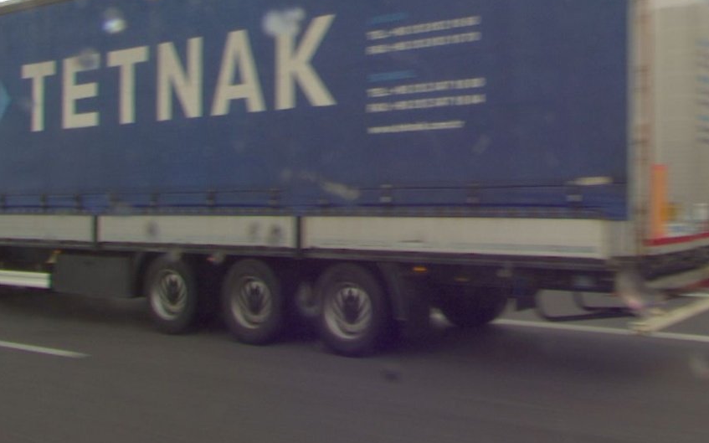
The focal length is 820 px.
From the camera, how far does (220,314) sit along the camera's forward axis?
9258 mm

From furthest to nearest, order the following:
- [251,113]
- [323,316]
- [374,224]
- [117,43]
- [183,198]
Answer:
[117,43], [183,198], [251,113], [323,316], [374,224]

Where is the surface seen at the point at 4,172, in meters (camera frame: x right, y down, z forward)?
(-4.54, -0.63, 11.69)

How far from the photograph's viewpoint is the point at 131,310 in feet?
39.2

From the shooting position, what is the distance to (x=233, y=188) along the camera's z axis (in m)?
8.84

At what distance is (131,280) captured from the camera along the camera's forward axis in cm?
1006

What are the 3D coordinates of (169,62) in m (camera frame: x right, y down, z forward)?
(-2.01, -1.71, 9.52)

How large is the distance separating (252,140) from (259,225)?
85 cm

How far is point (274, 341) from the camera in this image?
905 cm

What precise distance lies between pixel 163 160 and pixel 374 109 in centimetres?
306

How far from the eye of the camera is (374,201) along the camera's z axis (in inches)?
300

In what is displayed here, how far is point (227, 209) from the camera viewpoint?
894 cm

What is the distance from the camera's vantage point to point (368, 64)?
765 cm

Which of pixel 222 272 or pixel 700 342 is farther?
pixel 222 272

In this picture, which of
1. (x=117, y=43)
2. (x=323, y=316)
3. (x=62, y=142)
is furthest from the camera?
(x=62, y=142)

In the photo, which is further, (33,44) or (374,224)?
(33,44)

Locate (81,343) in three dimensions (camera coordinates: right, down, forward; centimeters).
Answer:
(-282, 123, 929)

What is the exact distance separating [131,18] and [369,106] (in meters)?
3.74

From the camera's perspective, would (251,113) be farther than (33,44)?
No

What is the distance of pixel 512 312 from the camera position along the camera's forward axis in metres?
9.06

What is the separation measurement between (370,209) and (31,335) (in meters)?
4.51

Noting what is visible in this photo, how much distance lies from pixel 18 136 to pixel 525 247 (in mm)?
7658

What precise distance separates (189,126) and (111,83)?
1462mm
